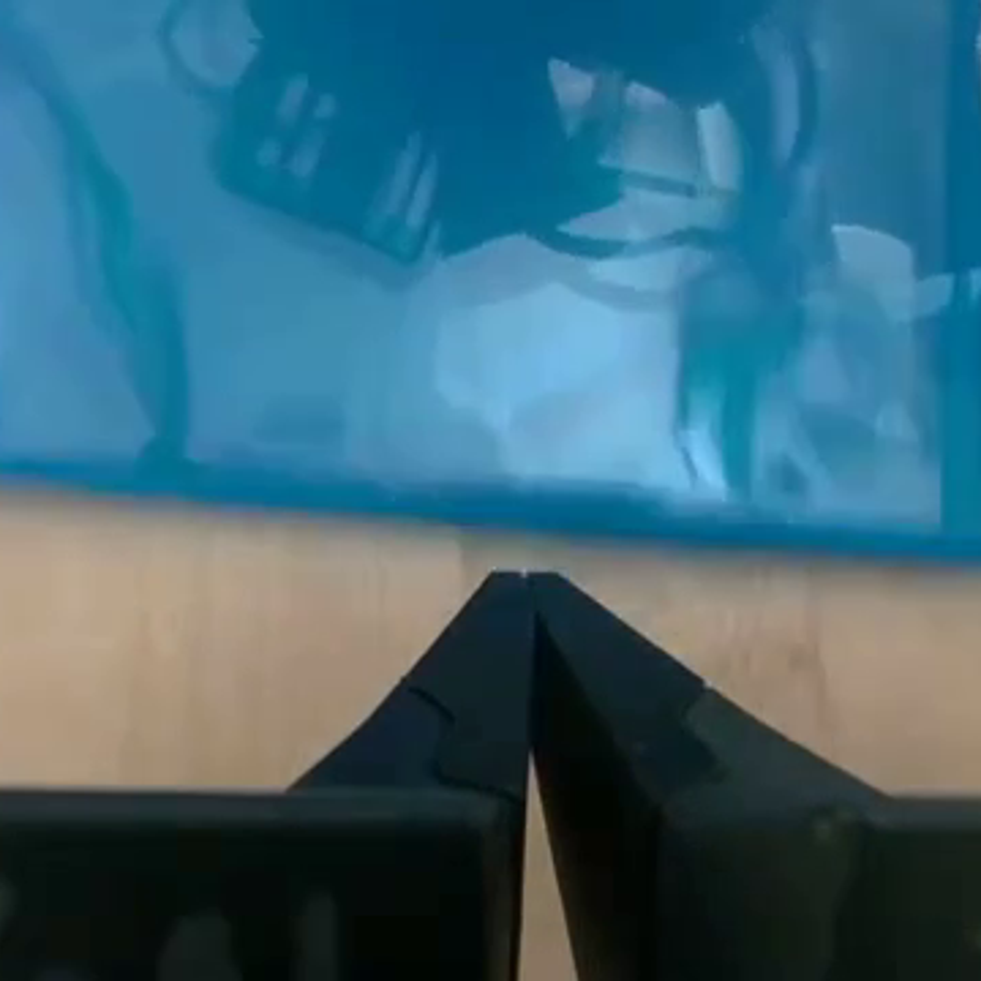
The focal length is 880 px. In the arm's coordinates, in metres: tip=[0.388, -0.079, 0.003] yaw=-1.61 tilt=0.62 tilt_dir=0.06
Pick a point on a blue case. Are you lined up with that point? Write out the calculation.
Blue case: pixel (592, 268)
Where the gripper would land if lowered straight down: (518, 642)
Offset right in the picture ~ 0.013 m
Offset up in the picture ~ 0.056 m
Picture right, in the arm's axes = (cos(yaw), sin(yaw)) = (cos(-1.61), sin(-1.61)) = (-0.039, -0.999)
Picture up, in the arm's axes = (-sin(yaw), cos(yaw)) = (0.999, -0.039)
Move = offset right * picture right + offset up * picture up = 0.013 * (-0.039, -0.999) + 0.056 * (0.999, -0.039) = (0.055, -0.015) m
New position = tip + move = (0.388, -0.079) + (0.055, -0.015) = (0.443, -0.094) m
Length of the move = sqrt(0.055**2 + (-0.015)**2) = 0.057 m
Lined up (within 0.02 m)? 0.057 >= 0.02, so no
